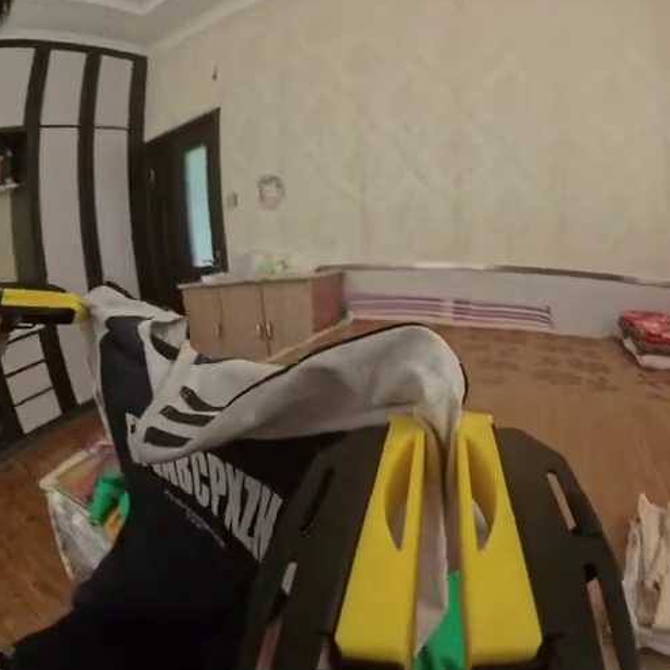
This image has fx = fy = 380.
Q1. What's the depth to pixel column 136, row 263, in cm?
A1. That's 352.5 cm.

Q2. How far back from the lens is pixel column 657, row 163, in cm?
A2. I'd say 154.7 cm.

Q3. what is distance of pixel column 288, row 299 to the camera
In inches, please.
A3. About 94.4 in.

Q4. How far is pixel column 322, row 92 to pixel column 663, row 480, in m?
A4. Looks like 2.837 m.

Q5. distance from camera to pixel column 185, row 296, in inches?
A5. Somewhere near 111.8 in.

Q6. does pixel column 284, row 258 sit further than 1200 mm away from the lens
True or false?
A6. True

